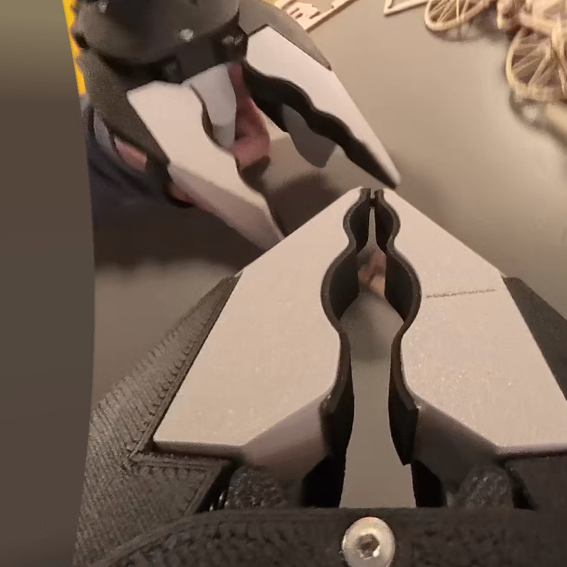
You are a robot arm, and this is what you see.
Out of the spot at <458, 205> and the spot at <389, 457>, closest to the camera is the spot at <389, 457>.
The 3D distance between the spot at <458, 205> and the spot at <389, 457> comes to 113 mm.
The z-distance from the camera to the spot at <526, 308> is 82 mm.
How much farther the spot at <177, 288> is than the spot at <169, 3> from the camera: 67 mm.
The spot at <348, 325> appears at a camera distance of 203 mm.
